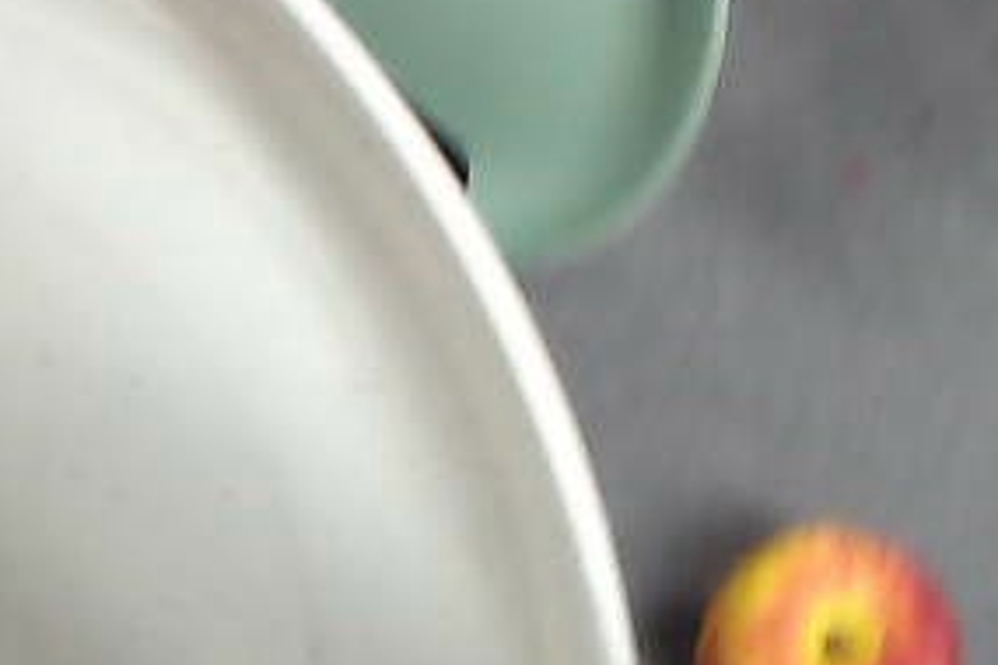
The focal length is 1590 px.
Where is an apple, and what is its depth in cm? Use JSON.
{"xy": [828, 635], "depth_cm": 43.2}
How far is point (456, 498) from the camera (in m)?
0.156
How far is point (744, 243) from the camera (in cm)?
55.1
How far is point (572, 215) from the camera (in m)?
0.469
